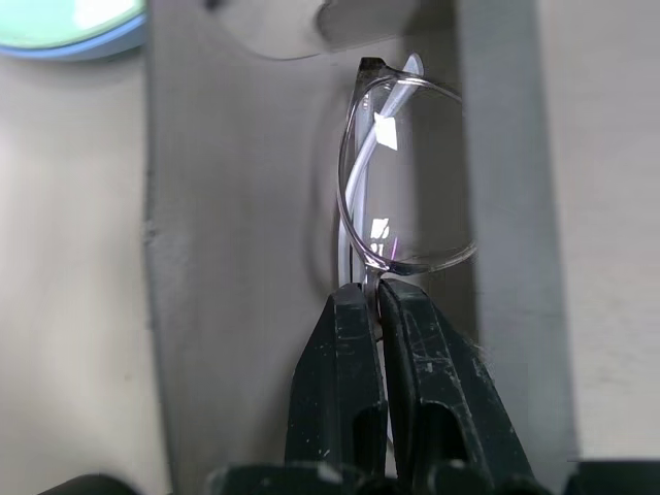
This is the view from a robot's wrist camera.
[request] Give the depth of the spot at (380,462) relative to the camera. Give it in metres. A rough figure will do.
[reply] 0.07 m
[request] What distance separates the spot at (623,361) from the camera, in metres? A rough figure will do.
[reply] 0.09 m
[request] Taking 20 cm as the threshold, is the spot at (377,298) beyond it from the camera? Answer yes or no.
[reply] no
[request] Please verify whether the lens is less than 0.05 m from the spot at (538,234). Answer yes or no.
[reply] no
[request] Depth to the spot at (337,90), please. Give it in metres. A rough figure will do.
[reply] 0.14 m
